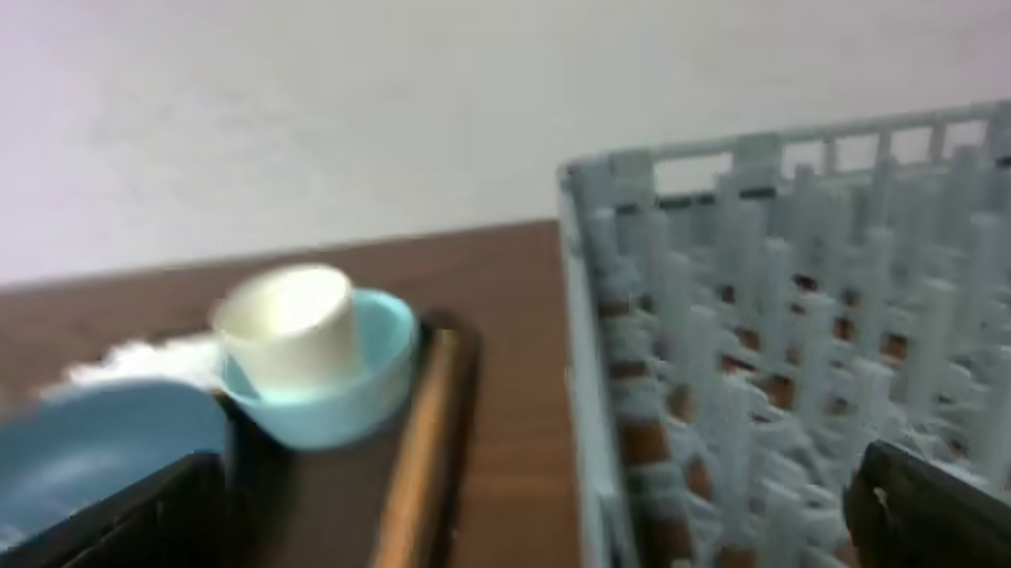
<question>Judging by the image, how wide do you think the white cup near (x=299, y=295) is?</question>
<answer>Best guess: 6.8 cm.</answer>
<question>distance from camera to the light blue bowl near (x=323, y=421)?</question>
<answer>Around 35.2 cm.</answer>
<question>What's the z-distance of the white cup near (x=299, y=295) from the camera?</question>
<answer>Estimated at 37.6 cm.</answer>
